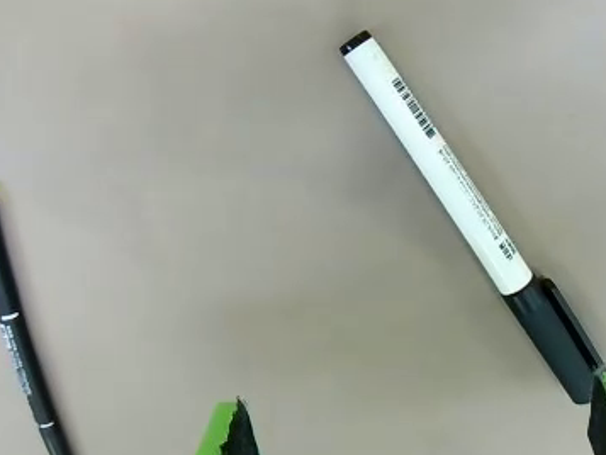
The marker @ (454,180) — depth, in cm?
17.5 cm
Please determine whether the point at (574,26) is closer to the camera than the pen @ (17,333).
yes
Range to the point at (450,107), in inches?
6.7 in
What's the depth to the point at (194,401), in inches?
8.9 in
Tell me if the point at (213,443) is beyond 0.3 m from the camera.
no
